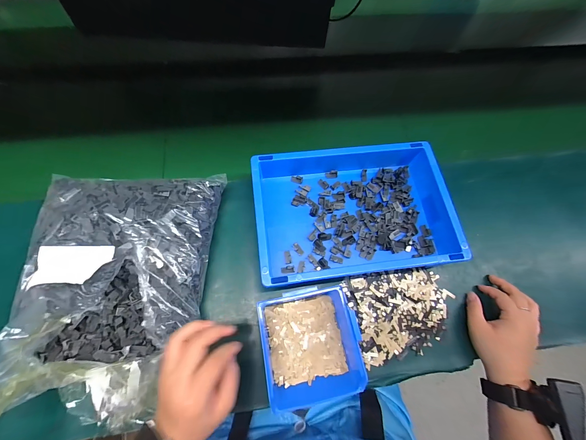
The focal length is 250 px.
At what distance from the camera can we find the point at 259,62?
610 millimetres

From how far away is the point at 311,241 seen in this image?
0.414 metres

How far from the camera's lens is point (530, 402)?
1.023ft

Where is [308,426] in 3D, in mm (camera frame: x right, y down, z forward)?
(24, 320, 389)

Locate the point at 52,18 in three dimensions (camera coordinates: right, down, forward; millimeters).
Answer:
(-719, -603, 749)

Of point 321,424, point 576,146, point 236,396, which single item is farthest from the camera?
point 576,146

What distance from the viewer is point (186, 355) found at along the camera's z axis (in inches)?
10.18

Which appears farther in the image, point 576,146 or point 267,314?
point 576,146

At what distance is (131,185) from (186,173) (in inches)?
11.86

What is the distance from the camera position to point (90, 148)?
0.605 meters

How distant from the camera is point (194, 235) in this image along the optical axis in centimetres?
36.9

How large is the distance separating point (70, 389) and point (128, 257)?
179 millimetres

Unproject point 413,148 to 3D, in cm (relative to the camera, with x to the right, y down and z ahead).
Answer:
(21.1, -12.5, 43.8)

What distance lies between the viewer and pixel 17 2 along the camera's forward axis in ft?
2.304

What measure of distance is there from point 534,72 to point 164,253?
1.247 meters

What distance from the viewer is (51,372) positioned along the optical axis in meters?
0.272

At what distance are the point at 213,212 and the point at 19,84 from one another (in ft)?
2.223

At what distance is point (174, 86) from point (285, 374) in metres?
0.655

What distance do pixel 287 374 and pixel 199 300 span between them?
0.528 ft

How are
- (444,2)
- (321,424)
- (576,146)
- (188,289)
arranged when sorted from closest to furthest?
(188,289), (321,424), (576,146), (444,2)

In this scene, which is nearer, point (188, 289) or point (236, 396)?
point (236, 396)

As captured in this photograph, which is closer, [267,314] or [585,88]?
[267,314]

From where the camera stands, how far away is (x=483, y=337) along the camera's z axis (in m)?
0.364
